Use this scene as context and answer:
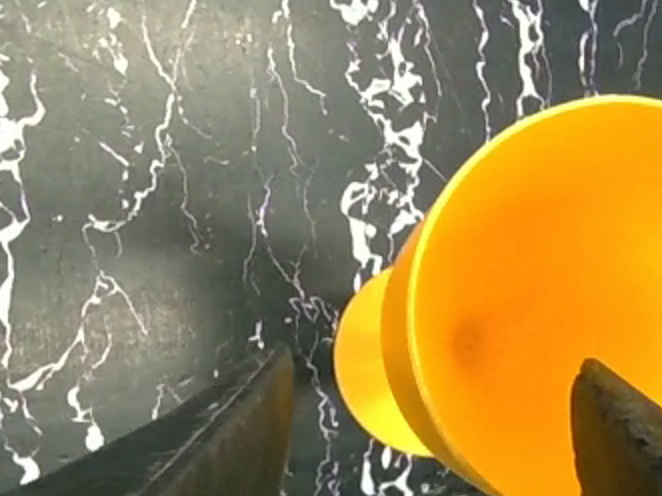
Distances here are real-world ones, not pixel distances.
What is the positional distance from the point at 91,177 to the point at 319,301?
0.14 m

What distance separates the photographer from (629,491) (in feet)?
0.31

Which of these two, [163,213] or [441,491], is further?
[441,491]

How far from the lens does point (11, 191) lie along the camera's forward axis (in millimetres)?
394

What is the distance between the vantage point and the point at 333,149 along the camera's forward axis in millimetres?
463

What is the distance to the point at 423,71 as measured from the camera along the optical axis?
1.582 ft

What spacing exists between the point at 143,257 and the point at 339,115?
0.14m

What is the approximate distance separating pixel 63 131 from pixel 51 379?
124 millimetres

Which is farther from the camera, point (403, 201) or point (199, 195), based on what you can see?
point (403, 201)

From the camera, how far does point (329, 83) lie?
456 millimetres

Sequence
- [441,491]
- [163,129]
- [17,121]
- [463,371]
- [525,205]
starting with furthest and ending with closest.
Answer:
[441,491]
[163,129]
[17,121]
[463,371]
[525,205]

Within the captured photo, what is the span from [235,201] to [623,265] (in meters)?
0.28

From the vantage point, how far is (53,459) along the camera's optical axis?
42.0 cm

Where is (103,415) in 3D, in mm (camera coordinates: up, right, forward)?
(-88, -118, 428)

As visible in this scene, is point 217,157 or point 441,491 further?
point 441,491

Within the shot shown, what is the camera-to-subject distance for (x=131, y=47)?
407 millimetres

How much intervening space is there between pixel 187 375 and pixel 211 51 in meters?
0.17

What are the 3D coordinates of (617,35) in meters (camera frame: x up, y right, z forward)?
(0.155, 0.207, 0.548)

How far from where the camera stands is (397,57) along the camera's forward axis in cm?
47.3

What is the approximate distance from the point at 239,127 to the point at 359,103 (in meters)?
0.07

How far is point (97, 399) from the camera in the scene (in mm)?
426

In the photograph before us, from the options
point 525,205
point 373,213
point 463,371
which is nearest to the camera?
point 525,205

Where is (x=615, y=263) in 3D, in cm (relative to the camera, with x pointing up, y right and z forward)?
(-0.4, 7.1, 18.8)
